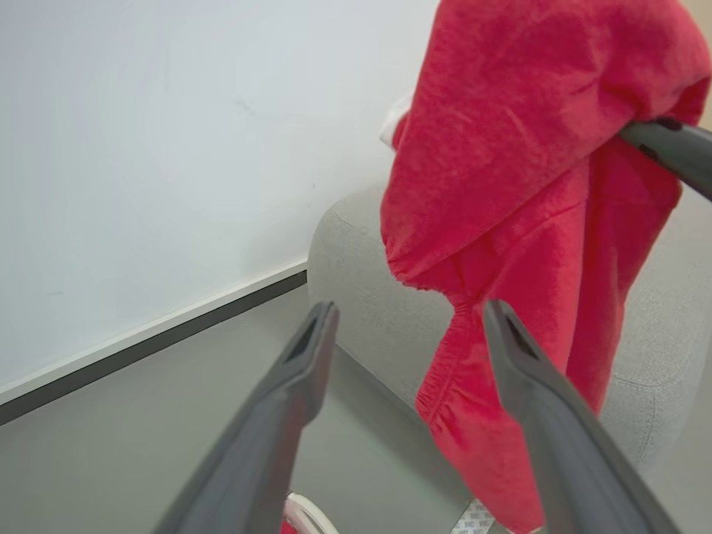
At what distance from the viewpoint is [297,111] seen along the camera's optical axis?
2.430 ft

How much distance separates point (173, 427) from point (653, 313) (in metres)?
0.74

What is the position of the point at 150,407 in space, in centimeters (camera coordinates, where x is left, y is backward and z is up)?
(36.7, -68.2, -25.4)

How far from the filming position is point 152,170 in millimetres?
623

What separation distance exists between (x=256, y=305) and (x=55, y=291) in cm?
37.4

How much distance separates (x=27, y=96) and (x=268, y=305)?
55.2cm

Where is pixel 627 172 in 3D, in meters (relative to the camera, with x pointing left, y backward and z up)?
(-0.113, -0.138, 0.040)

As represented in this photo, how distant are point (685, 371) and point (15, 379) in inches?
36.68

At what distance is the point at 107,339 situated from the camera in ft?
2.27

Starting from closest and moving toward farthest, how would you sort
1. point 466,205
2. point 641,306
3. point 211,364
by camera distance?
point 466,205 < point 641,306 < point 211,364

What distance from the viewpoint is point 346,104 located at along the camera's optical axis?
0.81 metres

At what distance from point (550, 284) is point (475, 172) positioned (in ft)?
0.18

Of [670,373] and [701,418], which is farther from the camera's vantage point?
[701,418]

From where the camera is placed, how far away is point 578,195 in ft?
0.44

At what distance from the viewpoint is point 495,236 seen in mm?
147

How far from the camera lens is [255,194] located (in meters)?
0.76

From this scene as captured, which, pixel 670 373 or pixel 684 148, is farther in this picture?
pixel 670 373

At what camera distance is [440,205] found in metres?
0.14

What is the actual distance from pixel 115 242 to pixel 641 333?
75.7 cm

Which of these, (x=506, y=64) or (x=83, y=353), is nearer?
(x=506, y=64)

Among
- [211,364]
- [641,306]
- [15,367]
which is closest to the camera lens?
[641,306]

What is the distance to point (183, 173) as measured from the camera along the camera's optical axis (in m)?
0.66

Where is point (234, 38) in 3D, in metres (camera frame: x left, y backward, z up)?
(0.192, -0.613, 0.367)
